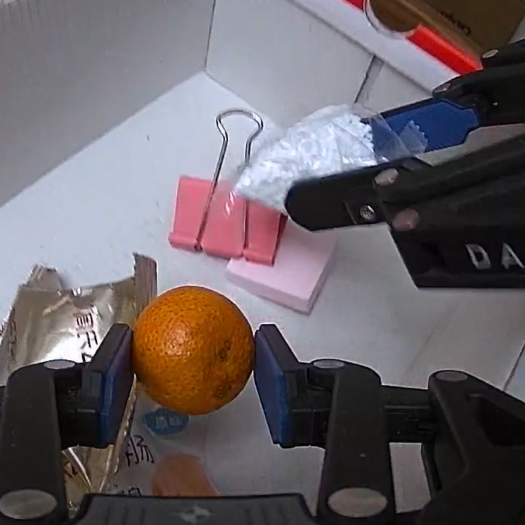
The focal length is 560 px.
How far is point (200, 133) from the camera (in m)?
0.316
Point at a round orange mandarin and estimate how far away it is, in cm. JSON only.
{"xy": [194, 348], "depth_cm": 13.7}
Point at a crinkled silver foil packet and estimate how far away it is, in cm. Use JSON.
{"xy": [56, 327], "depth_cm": 19.0}
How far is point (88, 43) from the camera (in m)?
0.249
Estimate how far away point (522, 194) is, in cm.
10.5
